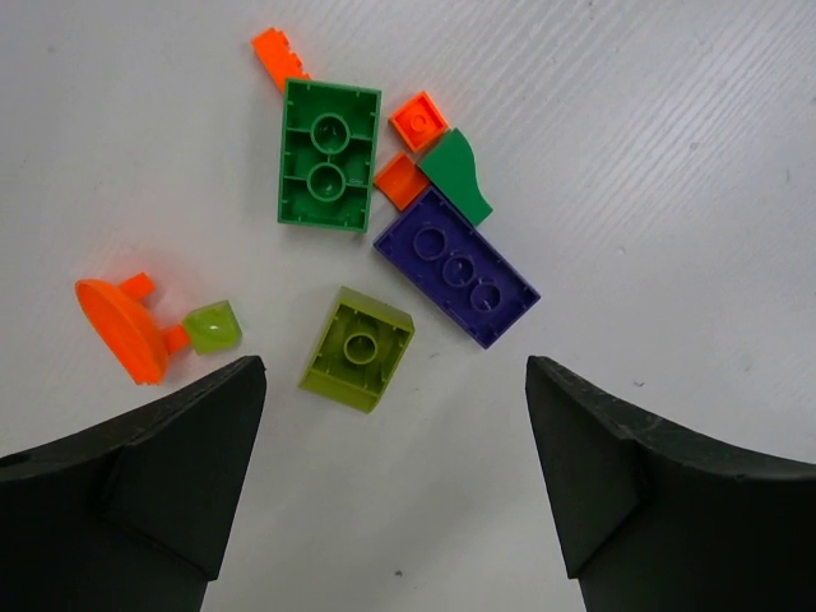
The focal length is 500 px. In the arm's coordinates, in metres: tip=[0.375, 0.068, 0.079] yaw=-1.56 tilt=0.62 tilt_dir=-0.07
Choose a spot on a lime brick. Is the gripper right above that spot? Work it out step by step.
Lime brick: pixel (358, 346)
Going straight down, the gripper lands at: (390, 322)
Error right in the image ≈ -0.012 m
Error up in the image ≈ -0.010 m
Image right, in the arm's axes = (cos(yaw), sin(yaw)) = (cos(-1.56), sin(-1.56)) = (0.011, -1.000)
Image up, in the arm's axes = (-sin(yaw), cos(yaw)) = (1.000, 0.011)
Move = error right * image right + error up * image up = -0.012 * (0.011, -1.000) + (-0.010) * (1.000, 0.011) = (-0.010, 0.012) m
New position = tip + move = (0.375, 0.068) + (-0.010, 0.012) = (0.365, 0.080) m
Distance to move = sqrt((-0.010)^2 + 0.012^2) = 0.016 m
Lined up (within 0.02 m)? 0.016 < 0.02, so yes
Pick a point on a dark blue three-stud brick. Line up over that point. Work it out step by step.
Dark blue three-stud brick: pixel (457, 269)
Going straight down, the gripper lands at: (390, 322)
Error right in the image ≈ 0.027 m
Error up in the image ≈ 0.019 m
Image right, in the arm's axes = (cos(yaw), sin(yaw)) = (cos(-1.56), sin(-1.56)) = (0.011, -1.000)
Image up, in the arm's axes = (-sin(yaw), cos(yaw)) = (1.000, 0.011)
Move = error right * image right + error up * image up = 0.027 * (0.011, -1.000) + 0.019 * (1.000, 0.011) = (0.019, -0.027) m
New position = tip + move = (0.375, 0.068) + (0.019, -0.027) = (0.394, 0.041) m
Distance to move = sqrt(0.019^2 + (-0.027)^2) = 0.033 m
Lined up before the move (within 0.02 m)? 0.033 >= 0.02, so no
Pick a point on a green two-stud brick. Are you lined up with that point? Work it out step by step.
Green two-stud brick: pixel (329, 154)
Going straight down, the gripper lands at: (390, 322)
Error right in the image ≈ -0.019 m
Error up in the image ≈ 0.062 m
Image right, in the arm's axes = (cos(yaw), sin(yaw)) = (cos(-1.56), sin(-1.56)) = (0.011, -1.000)
Image up, in the arm's axes = (-sin(yaw), cos(yaw)) = (1.000, 0.011)
Move = error right * image right + error up * image up = -0.019 * (0.011, -1.000) + 0.062 * (1.000, 0.011) = (0.062, 0.020) m
New position = tip + move = (0.375, 0.068) + (0.062, 0.020) = (0.437, 0.088) m
Distance to move = sqrt(0.062^2 + 0.020^2) = 0.065 m
Lined up (within 0.02 m)? 0.065 >= 0.02, so no
